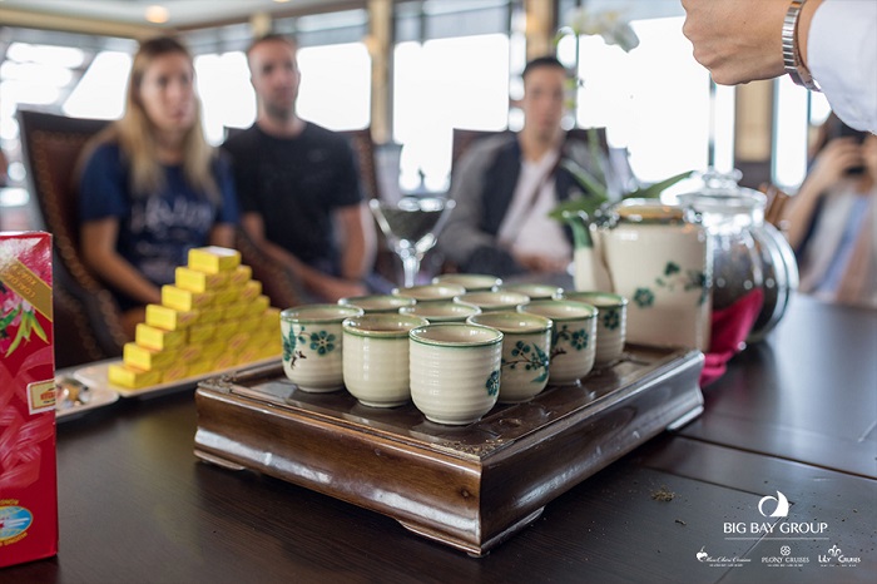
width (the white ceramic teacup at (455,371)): 6 centimetres
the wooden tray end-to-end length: 37 centimetres
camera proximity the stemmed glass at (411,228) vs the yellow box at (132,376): the yellow box
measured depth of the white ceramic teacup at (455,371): 87 centimetres
